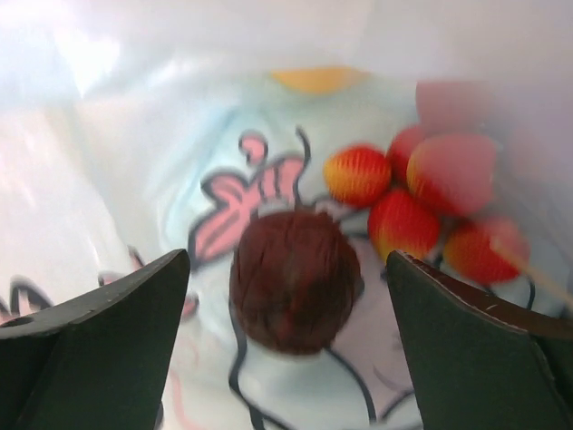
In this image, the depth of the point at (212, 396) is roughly 18.8 centimetres.
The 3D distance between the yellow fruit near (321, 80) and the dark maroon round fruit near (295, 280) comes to 15.3 centimetres.
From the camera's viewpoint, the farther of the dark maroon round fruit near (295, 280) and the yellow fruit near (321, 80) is the yellow fruit.
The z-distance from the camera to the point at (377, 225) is 18.8 centimetres.
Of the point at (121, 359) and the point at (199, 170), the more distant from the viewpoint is the point at (199, 170).
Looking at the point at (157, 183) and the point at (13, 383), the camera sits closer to the point at (13, 383).
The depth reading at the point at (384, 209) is 18.8 centimetres.
